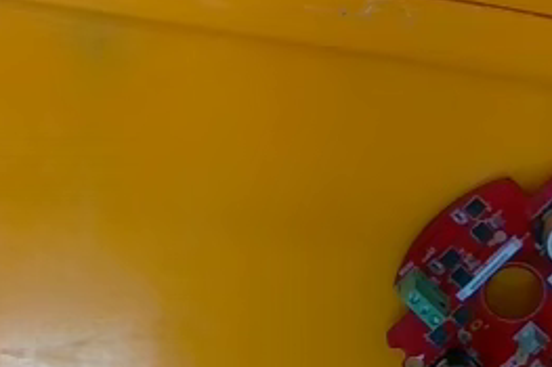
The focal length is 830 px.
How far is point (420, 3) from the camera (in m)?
0.185
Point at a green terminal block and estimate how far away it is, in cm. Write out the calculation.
Pixel: (422, 296)
Edge pixels: (402, 276), (444, 318)
Apparent size = √((444 − 402)² + (318 − 276)²) = 59 px
Physical size ≈ 1.9 cm
Depth = focal length × physical size ÷ apparent size = 830 × 1.9 ÷ 59 = 26.7 cm
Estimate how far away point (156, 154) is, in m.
0.261
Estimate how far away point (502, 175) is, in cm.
27.1
